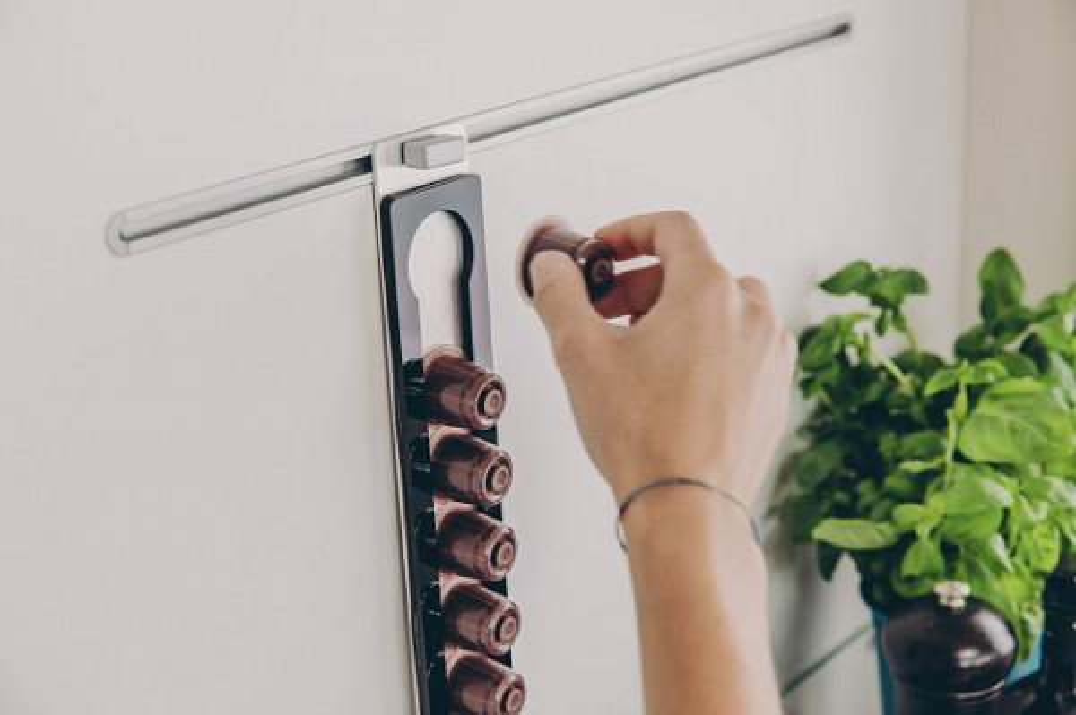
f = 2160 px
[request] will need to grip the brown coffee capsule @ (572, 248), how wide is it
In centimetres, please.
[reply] about 3.5 cm
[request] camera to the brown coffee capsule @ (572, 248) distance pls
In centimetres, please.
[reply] about 80.5 cm
